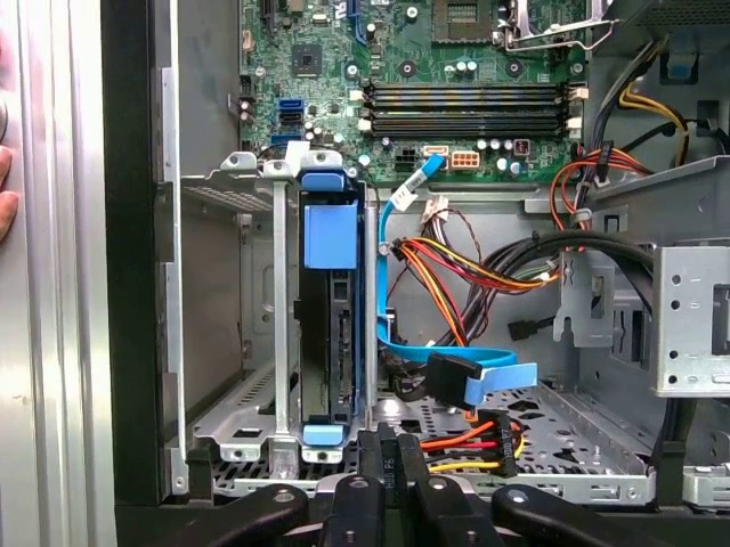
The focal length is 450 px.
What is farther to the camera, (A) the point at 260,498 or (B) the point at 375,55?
(B) the point at 375,55

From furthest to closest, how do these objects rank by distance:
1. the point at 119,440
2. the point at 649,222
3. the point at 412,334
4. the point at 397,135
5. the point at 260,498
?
1. the point at 412,334
2. the point at 397,135
3. the point at 649,222
4. the point at 119,440
5. the point at 260,498

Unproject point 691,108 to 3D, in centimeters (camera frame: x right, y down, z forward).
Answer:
(23.6, -12.4, 32.2)

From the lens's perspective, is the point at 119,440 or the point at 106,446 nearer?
the point at 119,440

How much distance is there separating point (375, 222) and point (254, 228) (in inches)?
6.66

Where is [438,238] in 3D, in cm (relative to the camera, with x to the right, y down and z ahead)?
(5.0, -2.8, 31.0)

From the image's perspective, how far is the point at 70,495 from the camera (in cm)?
36.2

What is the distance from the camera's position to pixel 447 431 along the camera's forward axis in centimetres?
24.6

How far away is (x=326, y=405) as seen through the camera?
192 millimetres

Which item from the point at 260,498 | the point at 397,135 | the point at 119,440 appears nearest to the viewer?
the point at 260,498

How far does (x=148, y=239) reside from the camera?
0.173 m

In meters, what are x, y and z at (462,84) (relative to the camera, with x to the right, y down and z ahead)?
(0.068, -0.136, 0.312)

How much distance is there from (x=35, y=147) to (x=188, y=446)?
301mm

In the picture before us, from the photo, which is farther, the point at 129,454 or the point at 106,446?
the point at 106,446

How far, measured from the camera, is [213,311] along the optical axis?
0.280m

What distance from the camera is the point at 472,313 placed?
27.5cm

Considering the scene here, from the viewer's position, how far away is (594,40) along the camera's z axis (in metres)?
0.302

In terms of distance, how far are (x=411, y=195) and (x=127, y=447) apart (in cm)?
19.3

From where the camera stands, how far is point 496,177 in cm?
32.1

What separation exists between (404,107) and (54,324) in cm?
31.9

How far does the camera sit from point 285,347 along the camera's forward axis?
0.630 feet

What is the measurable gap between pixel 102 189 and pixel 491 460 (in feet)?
1.117

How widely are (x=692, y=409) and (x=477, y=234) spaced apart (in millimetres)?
176
